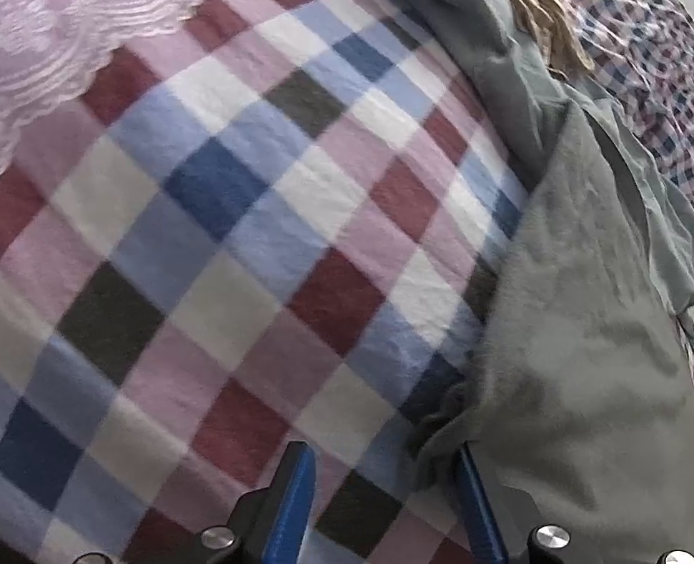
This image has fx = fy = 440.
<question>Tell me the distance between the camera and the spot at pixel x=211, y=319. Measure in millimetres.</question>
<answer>118 mm.</answer>
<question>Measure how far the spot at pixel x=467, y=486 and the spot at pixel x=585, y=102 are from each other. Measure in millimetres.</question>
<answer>473 mm.</answer>
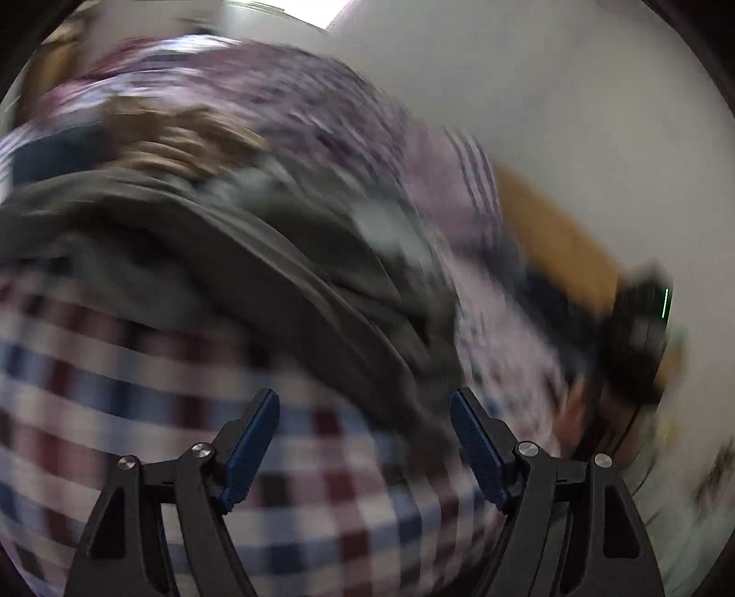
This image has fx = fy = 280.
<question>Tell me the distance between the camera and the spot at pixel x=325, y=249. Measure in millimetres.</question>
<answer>279 mm.</answer>
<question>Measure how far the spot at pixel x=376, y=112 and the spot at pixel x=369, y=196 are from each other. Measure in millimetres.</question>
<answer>486 mm.</answer>
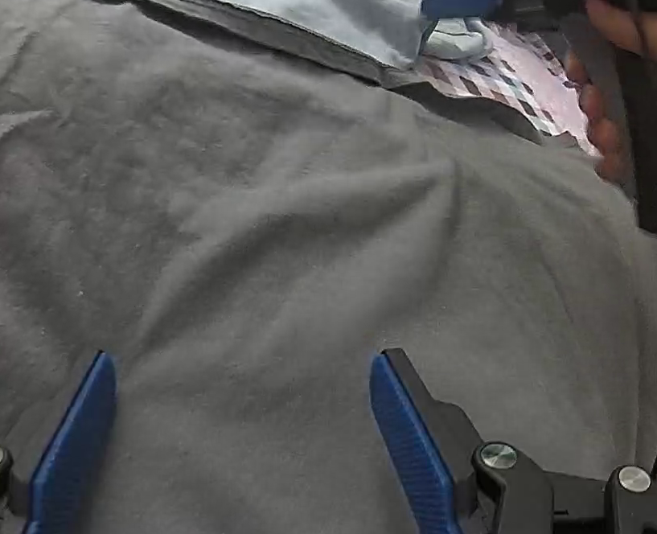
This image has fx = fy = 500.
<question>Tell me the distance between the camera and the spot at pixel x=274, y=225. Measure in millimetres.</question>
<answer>163 mm.</answer>
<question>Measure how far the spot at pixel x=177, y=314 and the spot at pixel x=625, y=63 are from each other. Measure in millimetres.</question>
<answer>213 mm.</answer>
